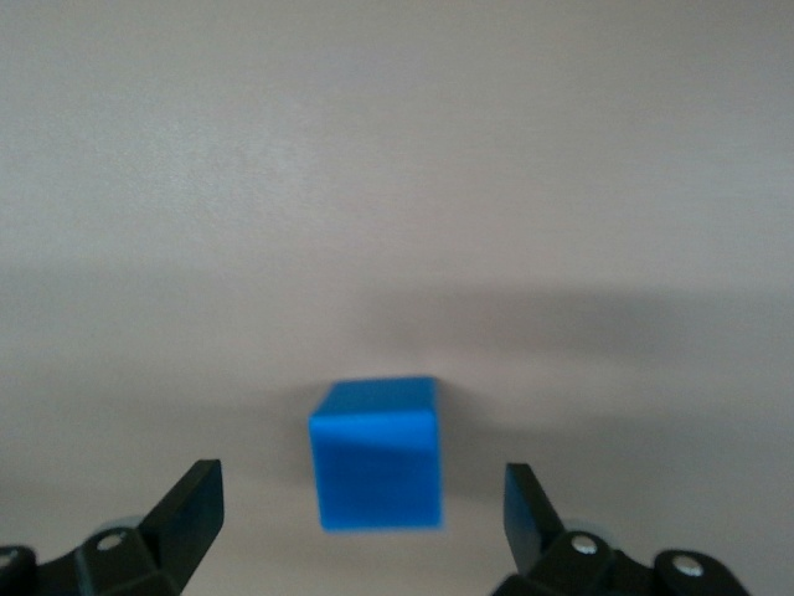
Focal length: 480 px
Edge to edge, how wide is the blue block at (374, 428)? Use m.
0.049 metres.
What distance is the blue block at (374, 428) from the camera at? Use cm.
18.7 centimetres.
